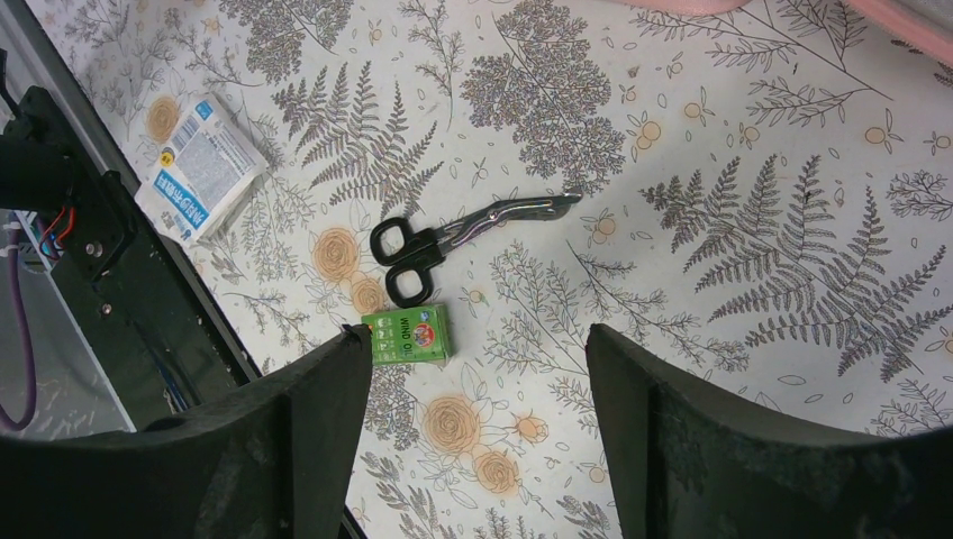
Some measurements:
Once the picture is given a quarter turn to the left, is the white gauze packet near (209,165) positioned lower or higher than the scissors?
lower

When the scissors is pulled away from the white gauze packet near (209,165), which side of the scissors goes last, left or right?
left

